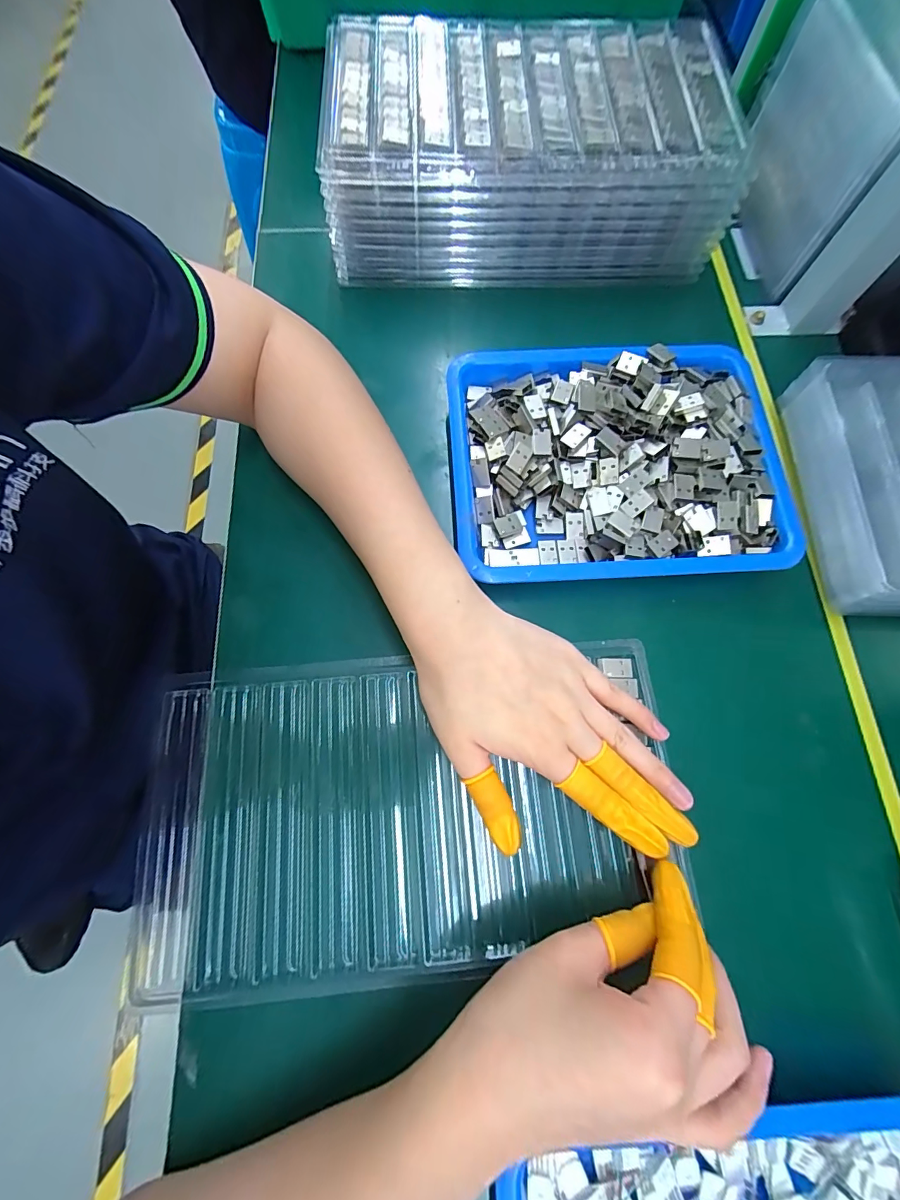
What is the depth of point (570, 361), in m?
0.276
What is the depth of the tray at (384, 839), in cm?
25.0
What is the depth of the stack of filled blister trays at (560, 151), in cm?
35.8
